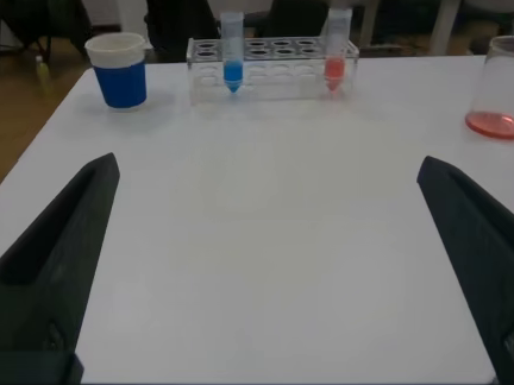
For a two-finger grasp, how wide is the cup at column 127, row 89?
Around 2.5 inches.
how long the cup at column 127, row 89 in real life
Around 4.1 inches.
